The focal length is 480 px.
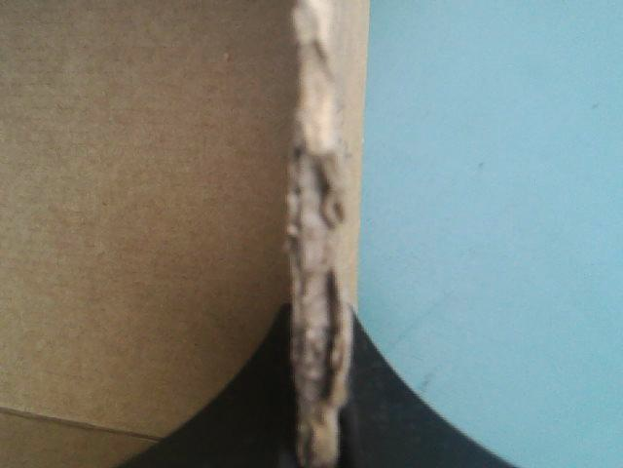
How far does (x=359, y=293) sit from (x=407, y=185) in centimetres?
7.8

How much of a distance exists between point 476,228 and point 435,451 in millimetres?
269

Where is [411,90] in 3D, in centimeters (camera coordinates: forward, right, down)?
(32.1, 6.7, -8.1)

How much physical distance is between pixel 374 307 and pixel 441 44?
179mm

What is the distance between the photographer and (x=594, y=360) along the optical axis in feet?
1.009

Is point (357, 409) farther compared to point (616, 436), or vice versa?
point (616, 436)

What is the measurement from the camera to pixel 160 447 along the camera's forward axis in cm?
6.2

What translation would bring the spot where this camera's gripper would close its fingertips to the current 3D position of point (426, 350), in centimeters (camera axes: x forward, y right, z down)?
(18.6, 7.3, 5.7)

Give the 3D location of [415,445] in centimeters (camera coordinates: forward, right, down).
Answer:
(6.5, 1.4, 3.1)

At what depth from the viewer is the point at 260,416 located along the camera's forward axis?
0.236ft

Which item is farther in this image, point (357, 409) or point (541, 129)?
point (541, 129)

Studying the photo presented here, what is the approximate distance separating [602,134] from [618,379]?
0.157m

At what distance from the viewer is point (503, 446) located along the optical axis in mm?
303

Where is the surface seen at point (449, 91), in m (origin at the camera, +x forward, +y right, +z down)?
(0.320, 0.092, -0.080)

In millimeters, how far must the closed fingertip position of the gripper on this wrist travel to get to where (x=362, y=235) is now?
197

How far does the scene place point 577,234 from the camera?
1.028 ft

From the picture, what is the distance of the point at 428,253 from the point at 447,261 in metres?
0.013

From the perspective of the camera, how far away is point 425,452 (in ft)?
0.205

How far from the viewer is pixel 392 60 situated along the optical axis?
1.057ft

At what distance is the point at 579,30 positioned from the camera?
1.045 feet

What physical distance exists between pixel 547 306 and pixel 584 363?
4.1 cm

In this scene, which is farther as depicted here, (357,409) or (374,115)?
(374,115)

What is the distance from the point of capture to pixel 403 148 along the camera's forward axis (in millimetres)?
320

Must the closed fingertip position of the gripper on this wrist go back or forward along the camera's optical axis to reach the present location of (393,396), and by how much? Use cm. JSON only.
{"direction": "back", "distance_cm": 4.4}

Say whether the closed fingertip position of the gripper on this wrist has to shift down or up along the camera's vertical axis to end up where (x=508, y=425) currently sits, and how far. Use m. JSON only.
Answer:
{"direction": "down", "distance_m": 0.102}
